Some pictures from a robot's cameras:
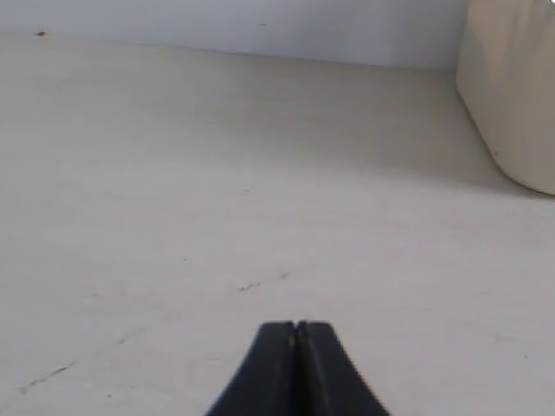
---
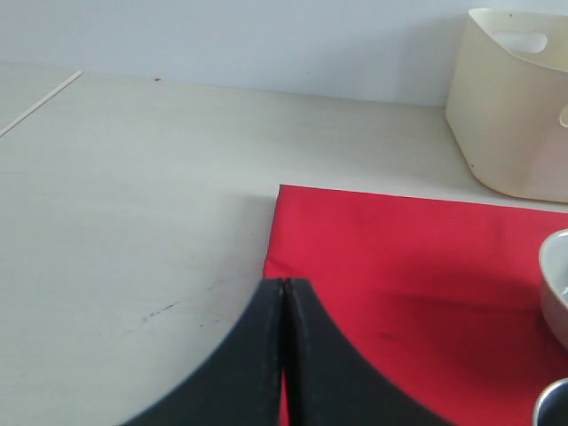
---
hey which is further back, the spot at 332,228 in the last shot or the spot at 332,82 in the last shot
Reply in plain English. I'd go with the spot at 332,82 in the last shot.
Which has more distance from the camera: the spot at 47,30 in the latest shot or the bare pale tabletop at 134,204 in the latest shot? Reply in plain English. Probably the spot at 47,30 in the latest shot.
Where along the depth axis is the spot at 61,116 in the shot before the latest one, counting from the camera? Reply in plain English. The spot at 61,116 in the shot before the latest one sits about 53.6 centimeters away.
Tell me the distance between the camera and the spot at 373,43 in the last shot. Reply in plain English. Depth: 62.5 centimeters.
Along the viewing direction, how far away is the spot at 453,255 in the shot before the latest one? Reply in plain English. The spot at 453,255 in the shot before the latest one sits about 42.1 centimeters away.
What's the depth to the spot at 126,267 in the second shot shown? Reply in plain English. Depth: 35.7 centimeters.
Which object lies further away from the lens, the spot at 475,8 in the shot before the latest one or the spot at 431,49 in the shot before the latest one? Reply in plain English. The spot at 431,49 in the shot before the latest one is deeper.
